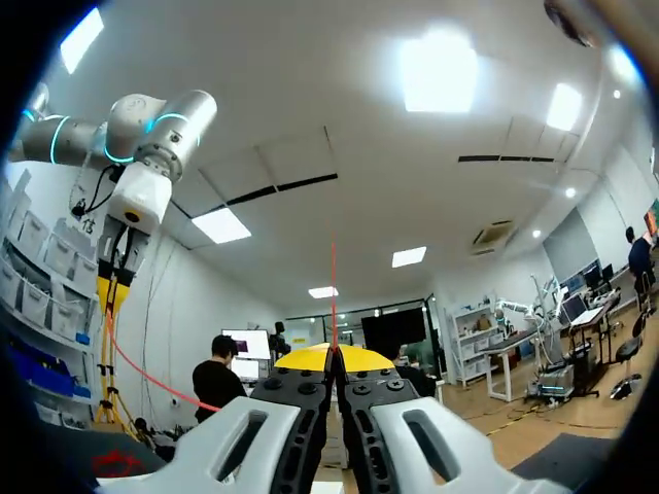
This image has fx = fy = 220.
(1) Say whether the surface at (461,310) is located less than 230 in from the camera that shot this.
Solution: Yes
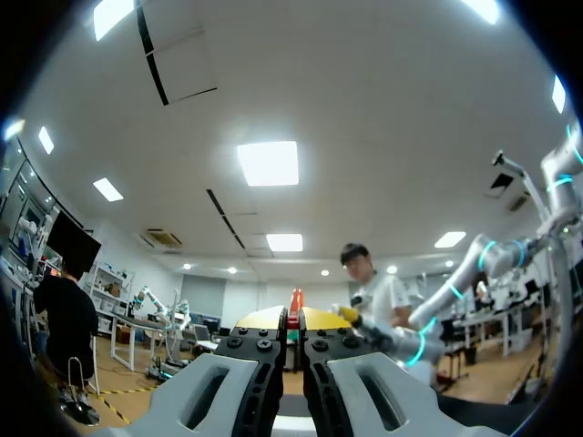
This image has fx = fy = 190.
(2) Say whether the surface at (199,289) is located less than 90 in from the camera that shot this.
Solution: No
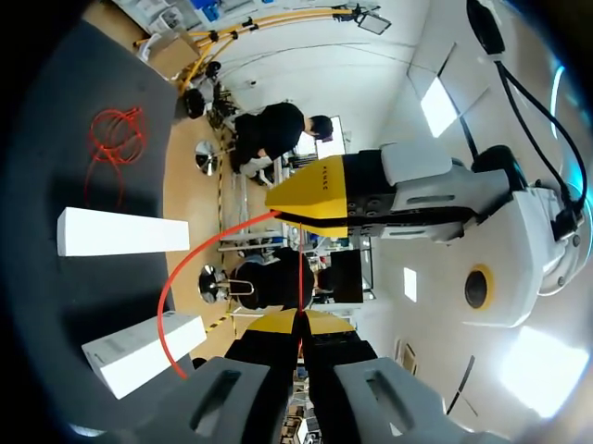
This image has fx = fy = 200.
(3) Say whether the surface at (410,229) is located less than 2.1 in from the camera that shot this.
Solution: No
